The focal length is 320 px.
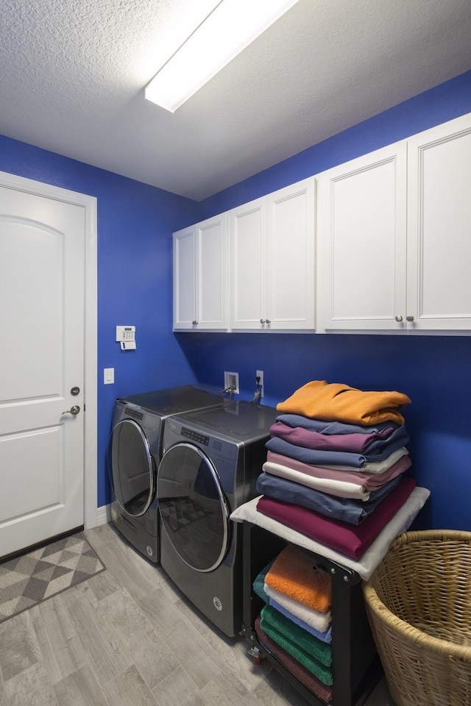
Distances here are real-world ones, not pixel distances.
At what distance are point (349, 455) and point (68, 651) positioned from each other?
4.82ft

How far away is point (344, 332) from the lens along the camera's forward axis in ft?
4.80

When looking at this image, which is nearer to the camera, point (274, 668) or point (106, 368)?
point (274, 668)

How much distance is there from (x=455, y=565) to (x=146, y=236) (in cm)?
259

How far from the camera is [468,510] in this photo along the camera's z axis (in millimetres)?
1354

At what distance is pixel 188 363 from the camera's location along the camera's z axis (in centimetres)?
278

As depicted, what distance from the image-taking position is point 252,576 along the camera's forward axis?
4.26 ft

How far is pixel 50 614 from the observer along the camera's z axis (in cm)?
155

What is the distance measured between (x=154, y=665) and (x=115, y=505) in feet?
3.35

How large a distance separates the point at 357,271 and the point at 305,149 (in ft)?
3.42

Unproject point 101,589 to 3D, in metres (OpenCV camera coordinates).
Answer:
(-0.71, 1.25, 1.70)

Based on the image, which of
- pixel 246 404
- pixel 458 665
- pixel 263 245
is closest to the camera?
pixel 458 665

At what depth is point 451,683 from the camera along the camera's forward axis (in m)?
0.84

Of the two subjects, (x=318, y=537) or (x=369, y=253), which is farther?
(x=369, y=253)

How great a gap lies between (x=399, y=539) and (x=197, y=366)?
198 cm

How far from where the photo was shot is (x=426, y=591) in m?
1.23

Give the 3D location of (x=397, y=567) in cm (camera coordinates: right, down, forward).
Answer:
(61, 82, 122)

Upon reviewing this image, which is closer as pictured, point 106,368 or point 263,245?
point 263,245

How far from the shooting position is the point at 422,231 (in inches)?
47.7

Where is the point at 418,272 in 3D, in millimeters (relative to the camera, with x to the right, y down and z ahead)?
(697, -307, 1224)

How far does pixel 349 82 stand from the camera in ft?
4.71

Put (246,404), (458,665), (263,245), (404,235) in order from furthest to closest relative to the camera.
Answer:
(246,404)
(263,245)
(404,235)
(458,665)

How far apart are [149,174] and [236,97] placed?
100 cm
